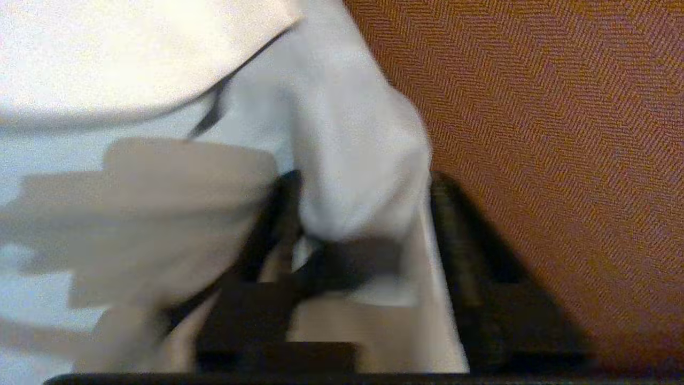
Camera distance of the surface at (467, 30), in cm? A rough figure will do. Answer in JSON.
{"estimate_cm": 24}
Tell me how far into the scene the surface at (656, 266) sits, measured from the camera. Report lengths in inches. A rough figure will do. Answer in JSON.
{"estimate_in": 10}
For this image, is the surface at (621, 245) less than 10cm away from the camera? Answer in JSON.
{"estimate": false}
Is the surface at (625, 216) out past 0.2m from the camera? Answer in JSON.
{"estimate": true}
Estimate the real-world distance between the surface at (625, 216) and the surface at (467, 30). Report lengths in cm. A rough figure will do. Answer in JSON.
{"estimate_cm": 18}
